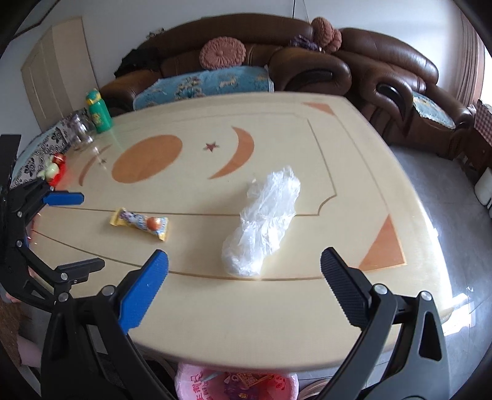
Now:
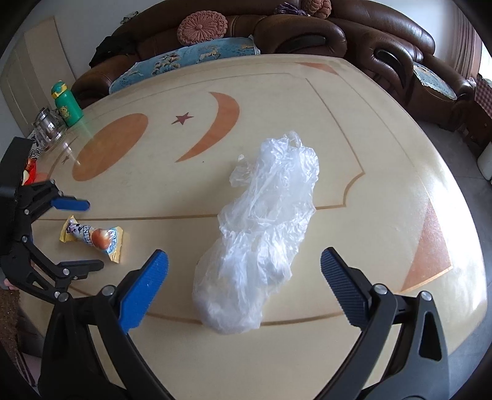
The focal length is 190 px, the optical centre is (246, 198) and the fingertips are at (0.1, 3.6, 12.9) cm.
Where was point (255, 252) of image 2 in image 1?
[260, 230]
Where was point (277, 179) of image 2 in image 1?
[274, 194]
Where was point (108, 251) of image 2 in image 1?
[158, 232]
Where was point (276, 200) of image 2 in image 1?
[274, 206]
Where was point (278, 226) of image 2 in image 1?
[273, 218]
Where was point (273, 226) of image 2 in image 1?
[270, 218]
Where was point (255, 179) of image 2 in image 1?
[263, 193]
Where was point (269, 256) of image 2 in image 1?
[267, 232]
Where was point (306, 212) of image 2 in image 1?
[290, 214]
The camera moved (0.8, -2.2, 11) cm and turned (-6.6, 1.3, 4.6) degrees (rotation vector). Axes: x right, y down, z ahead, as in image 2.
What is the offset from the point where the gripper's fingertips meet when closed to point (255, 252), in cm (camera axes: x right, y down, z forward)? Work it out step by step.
In image 1: (260, 230)
Lens distortion: small
Without the rotation = (260, 230) rotated by (6.6, -1.3, -4.6) degrees = (257, 207)
Disparity in y = 207 - 252 = -45 px
Pixels from centre = 207 - 198 = 9 px
Depth = (focal length × move down - pixels from centre × move ahead) / disparity = (190 × (-2.2) - 9 × 11) / (-45) = (-418 - 99) / (-45) = -517 / (-45) = 11.5 cm
Right of the camera = (x - centre x) × depth / focal length = (255 - 246) × 11.5 / 190 = 0.5 cm
Down from the camera = (y - centre y) × depth / focal length = (252 - 198) × 11.5 / 190 = 3.3 cm
Offset = (right, down, depth) - fingertips = (0.5, 3.3, 11.5) - (0.1, 3.6, 12.9) = (0.4, -0.3, -1.4) cm
Is that point where the fingertips would close? yes
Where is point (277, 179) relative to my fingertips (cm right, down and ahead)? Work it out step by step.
In image 1: (274, 194)
Lens distortion: small
Without the rotation = (274, 194) rotated by (6.6, -1.3, -4.6) degrees = (269, 170)
Disparity in y = 170 - 179 = -9 px, too small to triangulate
Estimated depth ≈ 13.6 cm
Right of the camera = (x - centre x) × depth / focal length = (277 - 246) × 13.6 / 190 = 2.2 cm
Down from the camera = (y - centre y) × depth / focal length = (179 - 198) × 13.6 / 190 = -1.4 cm
Offset = (right, down, depth) - fingertips = (2.2, -1.4, 13.6) - (0.1, 3.6, 12.9) = (2.1, -5.0, 0.7) cm
Is that point where the fingertips would close? no
